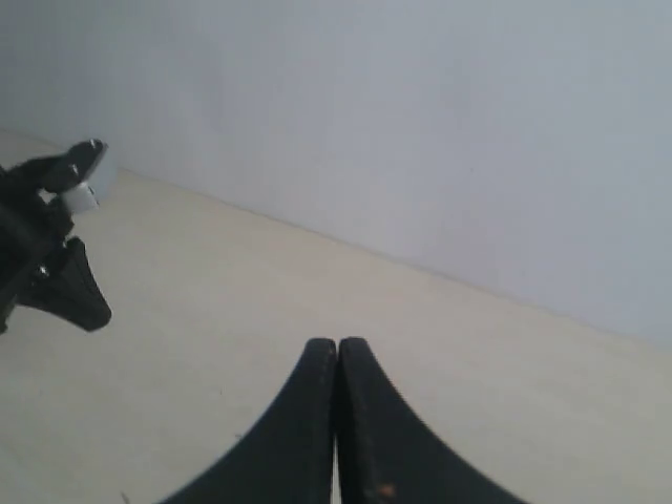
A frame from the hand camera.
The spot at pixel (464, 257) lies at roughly 74.4 centimetres from the camera.
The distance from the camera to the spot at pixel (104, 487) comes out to 44.1 centimetres.
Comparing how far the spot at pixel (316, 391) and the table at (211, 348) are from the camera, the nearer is the spot at pixel (316, 391).
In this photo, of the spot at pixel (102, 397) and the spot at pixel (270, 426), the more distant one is the spot at pixel (102, 397).
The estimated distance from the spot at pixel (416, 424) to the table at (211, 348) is 54.7 centimetres.
